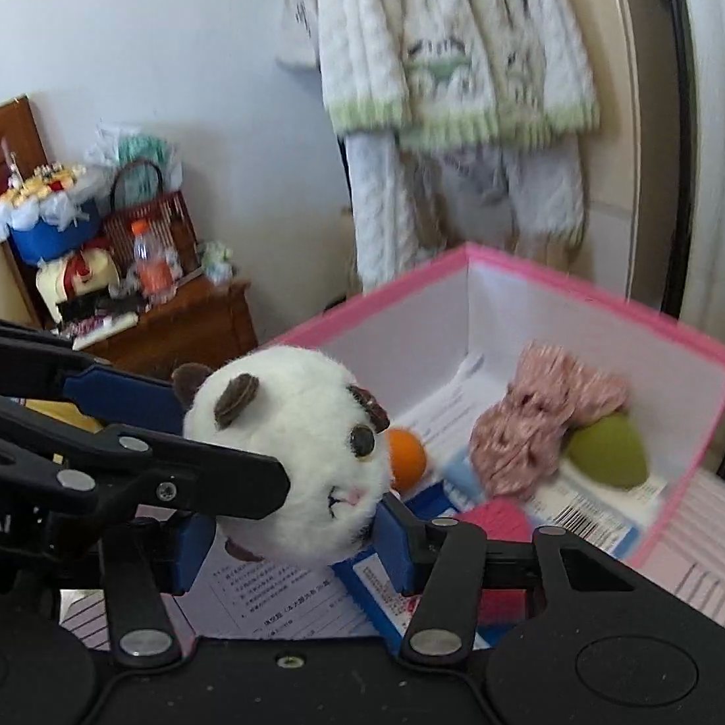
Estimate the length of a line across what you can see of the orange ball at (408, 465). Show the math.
Physical span ≈ 3.6 cm
Edges: (406, 430), (410, 489)
Apparent span = sqrt((410 - 406)^2 + (489 - 430)^2) = 59 px
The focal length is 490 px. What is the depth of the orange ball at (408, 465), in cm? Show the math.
Depth = focal length * physical span / apparent span = 490 * 3.6 / 59 = 29.9 cm
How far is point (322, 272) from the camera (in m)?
1.517
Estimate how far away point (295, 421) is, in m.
0.139
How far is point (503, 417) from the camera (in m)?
0.269
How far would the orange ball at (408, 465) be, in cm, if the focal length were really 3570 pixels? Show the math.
Depth = focal length * physical span / apparent span = 3570 * 3.6 / 59 = 217.8 cm
